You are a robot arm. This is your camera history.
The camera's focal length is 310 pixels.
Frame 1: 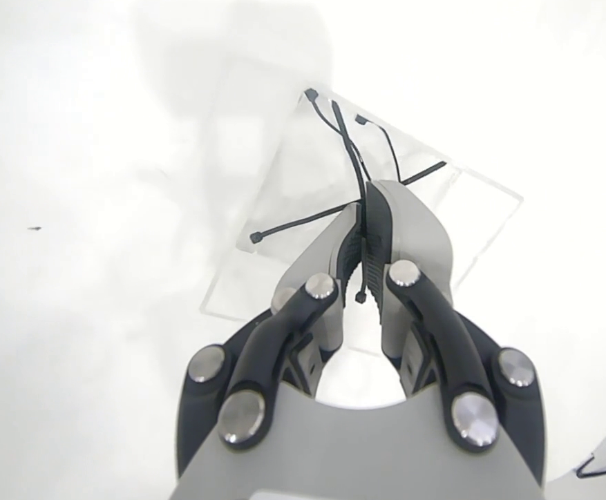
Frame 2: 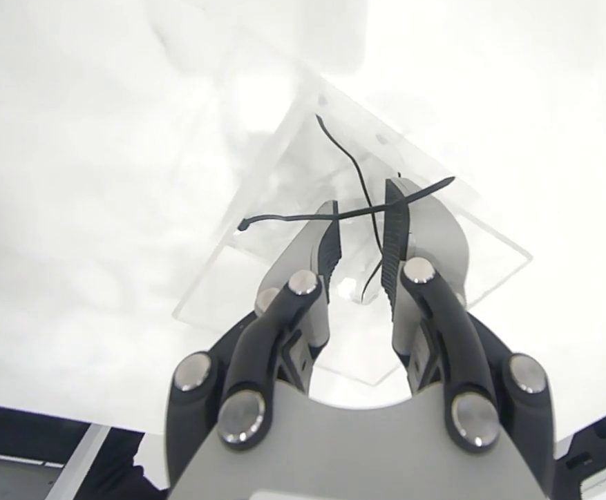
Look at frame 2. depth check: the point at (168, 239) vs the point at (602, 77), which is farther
the point at (168, 239)

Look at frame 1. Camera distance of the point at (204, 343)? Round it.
20cm

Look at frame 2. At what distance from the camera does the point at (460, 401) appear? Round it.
6cm

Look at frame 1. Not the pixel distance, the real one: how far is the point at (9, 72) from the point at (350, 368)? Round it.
22cm

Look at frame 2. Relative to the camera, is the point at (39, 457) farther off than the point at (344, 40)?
yes

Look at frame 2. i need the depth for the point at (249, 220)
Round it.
15cm

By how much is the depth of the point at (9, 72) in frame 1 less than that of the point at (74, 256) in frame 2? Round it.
5cm

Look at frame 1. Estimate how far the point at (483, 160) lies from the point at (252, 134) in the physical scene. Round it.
11cm

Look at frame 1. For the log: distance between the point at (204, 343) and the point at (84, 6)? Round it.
16cm

